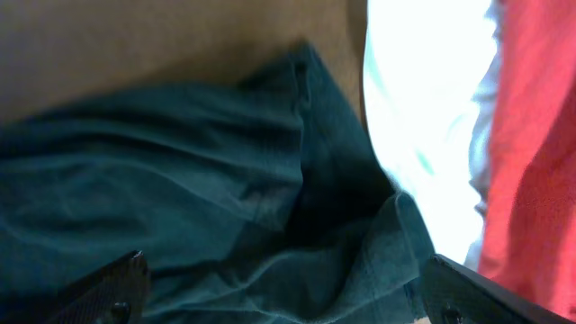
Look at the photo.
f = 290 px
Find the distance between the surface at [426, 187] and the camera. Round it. around 0.18 m
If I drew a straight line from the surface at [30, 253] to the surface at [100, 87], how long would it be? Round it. around 0.18 m
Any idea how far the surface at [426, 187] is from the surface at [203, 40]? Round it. around 0.18 m
